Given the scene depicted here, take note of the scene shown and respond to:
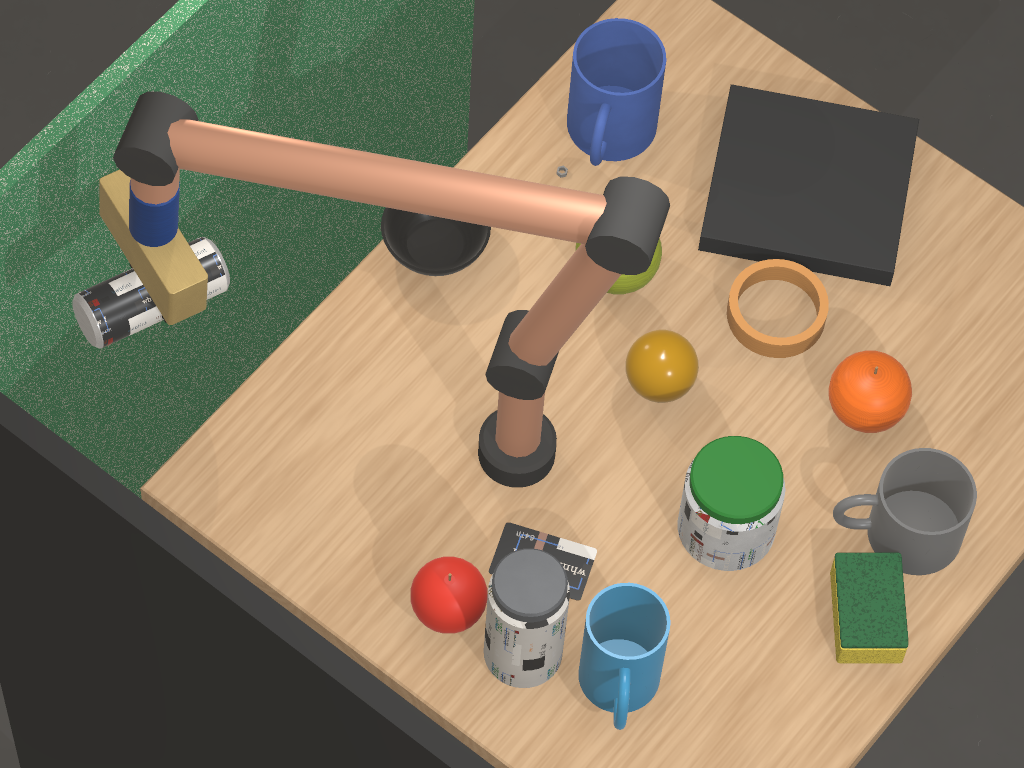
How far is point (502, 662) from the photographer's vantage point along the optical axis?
2.861 m

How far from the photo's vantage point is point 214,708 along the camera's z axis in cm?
263.3

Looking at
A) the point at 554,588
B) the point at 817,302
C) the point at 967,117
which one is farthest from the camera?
the point at 967,117

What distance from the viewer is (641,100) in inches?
121.55

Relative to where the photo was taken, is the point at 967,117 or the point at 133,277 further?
the point at 967,117

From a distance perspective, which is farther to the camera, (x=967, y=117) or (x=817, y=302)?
(x=967, y=117)

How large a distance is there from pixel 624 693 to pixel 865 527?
0.306 metres

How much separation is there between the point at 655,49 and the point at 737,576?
51.3 cm

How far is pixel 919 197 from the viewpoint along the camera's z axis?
3.162 meters

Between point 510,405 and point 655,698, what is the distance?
0.285 m

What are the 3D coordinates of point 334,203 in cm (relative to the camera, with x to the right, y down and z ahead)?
(-19.3, -19.6, 361.1)

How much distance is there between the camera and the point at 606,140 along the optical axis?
10.297 ft

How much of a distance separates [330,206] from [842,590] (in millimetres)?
924

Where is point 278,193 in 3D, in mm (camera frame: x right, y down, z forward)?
(-243, -198, 3463)

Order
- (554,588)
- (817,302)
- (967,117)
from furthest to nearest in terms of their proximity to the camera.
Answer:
(967,117) → (817,302) → (554,588)

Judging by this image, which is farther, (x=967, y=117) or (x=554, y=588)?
(x=967, y=117)

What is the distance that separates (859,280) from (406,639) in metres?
0.562

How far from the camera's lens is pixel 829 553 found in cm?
297.5

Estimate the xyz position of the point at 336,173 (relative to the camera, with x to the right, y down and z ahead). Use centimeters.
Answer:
(-14.1, -16.9, 266.8)

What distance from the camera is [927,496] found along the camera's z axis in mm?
3002

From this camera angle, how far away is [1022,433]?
9.981 ft

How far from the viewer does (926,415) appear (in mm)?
3048

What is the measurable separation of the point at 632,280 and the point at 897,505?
31.7 cm
